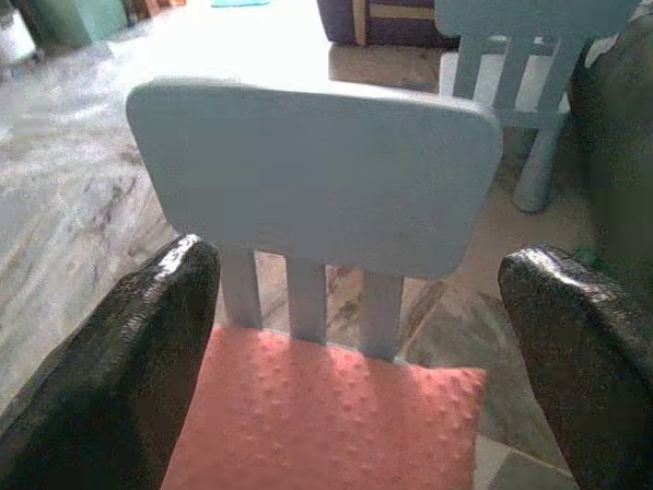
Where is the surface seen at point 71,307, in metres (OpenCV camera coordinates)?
(-0.601, 0.148, 1.055)

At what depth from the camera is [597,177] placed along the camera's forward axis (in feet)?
3.00

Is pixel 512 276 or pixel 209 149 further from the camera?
pixel 209 149

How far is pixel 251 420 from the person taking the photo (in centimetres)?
46.0

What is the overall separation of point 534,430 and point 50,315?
1.06 m

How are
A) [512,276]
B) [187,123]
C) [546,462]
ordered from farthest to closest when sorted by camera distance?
1. [546,462]
2. [187,123]
3. [512,276]

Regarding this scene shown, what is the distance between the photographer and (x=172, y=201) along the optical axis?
50.3 cm

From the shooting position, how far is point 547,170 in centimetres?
106.2

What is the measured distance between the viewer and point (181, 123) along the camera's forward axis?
17.36 inches

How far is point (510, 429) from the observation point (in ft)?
2.65

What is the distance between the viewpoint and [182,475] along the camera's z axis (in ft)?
1.44

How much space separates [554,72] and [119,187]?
1.19m

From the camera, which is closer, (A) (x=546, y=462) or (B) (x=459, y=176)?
(B) (x=459, y=176)

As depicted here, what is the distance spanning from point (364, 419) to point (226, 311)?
23.5cm

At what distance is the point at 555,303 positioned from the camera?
8.1 centimetres

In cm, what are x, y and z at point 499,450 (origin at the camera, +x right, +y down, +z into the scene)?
(30.4, 36.0, 78.7)

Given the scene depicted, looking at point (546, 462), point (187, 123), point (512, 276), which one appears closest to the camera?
point (512, 276)

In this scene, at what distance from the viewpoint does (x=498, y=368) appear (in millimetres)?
884

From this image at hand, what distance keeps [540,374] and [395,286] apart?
407 mm

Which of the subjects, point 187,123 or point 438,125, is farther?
point 187,123

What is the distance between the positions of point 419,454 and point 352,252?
0.681 ft

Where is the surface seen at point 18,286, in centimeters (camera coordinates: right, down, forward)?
(-77.0, 10.2, 111.6)

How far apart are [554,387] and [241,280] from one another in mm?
497
